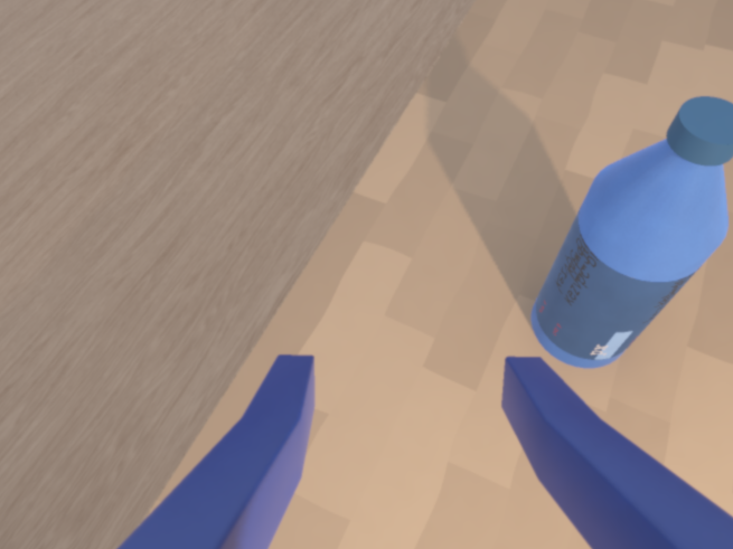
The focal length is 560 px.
Question: Give me the range from the camera to the spot at pixel (22, 362).
Answer: 1.43 metres.

Question: What's the z-distance of the bottle at (640, 236) from the camera?
Answer: 0.27 metres.

Question: Between the bottle at (640, 236) and the spot at pixel (22, 362), what's the distance?
Answer: 1.55 metres.

Question: What's the as-the-crow-flies distance from the spot at pixel (214, 162) to the spot at pixel (379, 395)?
Answer: 1.55 metres.

Question: Which lies at a shorter distance from the camera: the spot at pixel (379, 395) or the spot at pixel (163, 119)?
Answer: The spot at pixel (379, 395).

